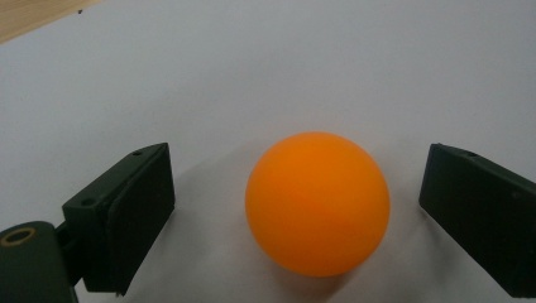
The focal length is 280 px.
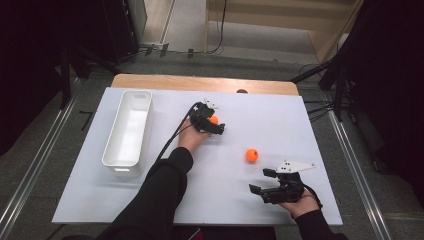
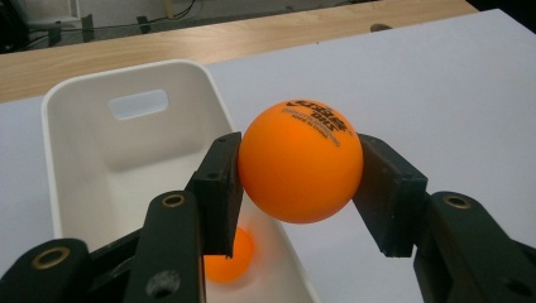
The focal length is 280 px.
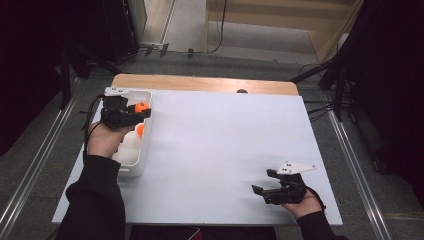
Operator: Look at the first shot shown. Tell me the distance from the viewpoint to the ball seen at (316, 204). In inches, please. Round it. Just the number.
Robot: 3
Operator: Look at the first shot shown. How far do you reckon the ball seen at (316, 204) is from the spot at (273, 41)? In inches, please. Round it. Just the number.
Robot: 4
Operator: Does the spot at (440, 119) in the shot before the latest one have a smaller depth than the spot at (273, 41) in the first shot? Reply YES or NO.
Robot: NO
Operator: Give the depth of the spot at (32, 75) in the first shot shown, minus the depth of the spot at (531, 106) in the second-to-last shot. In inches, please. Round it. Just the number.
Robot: -9
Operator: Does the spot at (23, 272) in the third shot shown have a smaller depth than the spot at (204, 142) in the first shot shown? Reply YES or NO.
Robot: YES
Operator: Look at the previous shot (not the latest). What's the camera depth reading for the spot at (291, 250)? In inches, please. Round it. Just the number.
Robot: 5
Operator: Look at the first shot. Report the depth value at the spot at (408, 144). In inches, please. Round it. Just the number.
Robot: 4
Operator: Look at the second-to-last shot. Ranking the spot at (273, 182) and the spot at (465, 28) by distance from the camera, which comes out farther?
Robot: spot at (465, 28)
